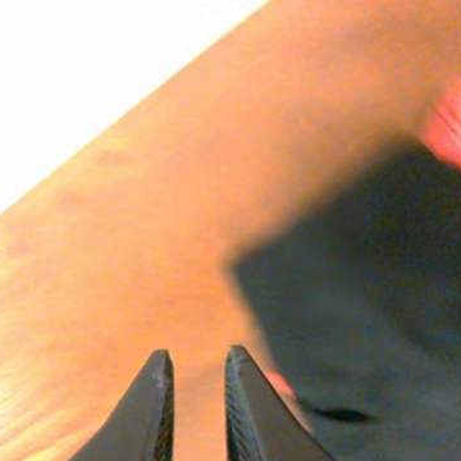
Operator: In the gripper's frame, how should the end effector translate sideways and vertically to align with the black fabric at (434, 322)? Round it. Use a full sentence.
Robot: To center the black fabric at (434, 322) on the tool axis, the gripper moves 6 inches to the right and 4 inches down.
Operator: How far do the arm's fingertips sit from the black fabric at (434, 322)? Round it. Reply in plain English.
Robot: Straight-line range from the fingertips to the black fabric: 10 inches.
